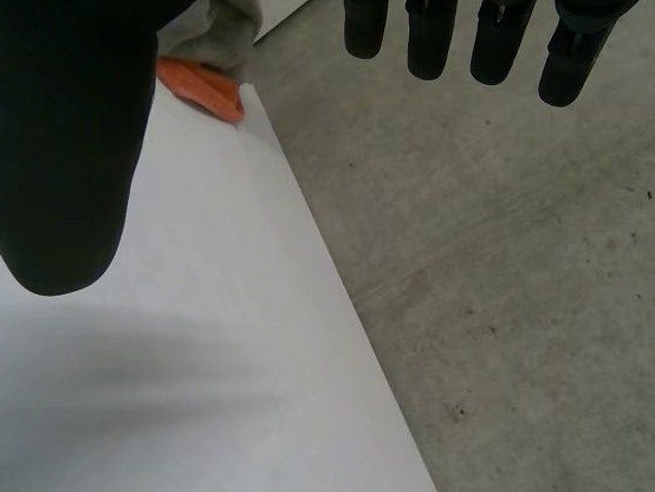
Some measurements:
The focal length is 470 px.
whats closer to the camera the spot at pixel 380,128 or the orange cloth at 200,86
The orange cloth at 200,86
Is the distance from the camera to the spot at pixel 412,129 smaller than the distance from the camera to the spot at pixel 212,64? Write 1 for yes and 0 for no.
0
I'd like to know the distance between the spot at pixel 469,347 and the orange cloth at 200,86.
492 mm
Of the spot at pixel 417,342 and the spot at pixel 344,71, which one is farther from the camera?
The spot at pixel 344,71
Compute the depth of the spot at pixel 446,260 in camera coordinates.
681 mm
